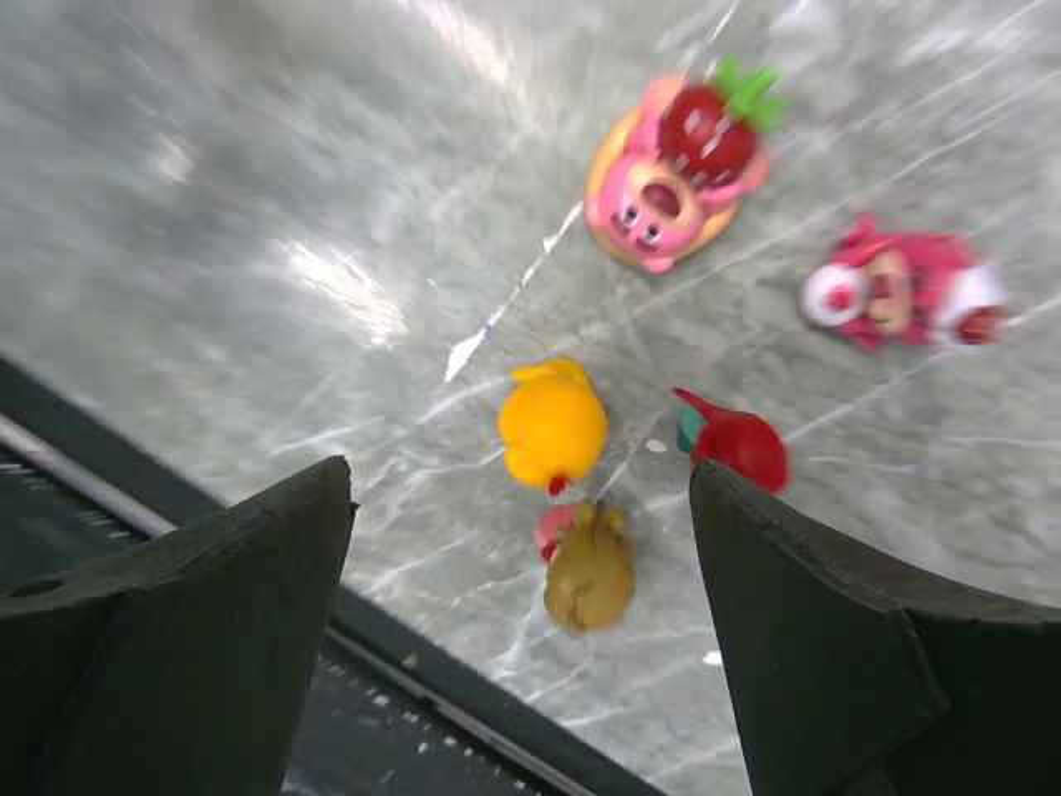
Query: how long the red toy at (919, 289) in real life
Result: 59 millimeters
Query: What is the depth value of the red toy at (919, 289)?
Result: 202 millimeters
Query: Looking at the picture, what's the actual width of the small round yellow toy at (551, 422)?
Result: 36 millimeters
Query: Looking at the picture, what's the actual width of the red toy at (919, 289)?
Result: 34 millimeters
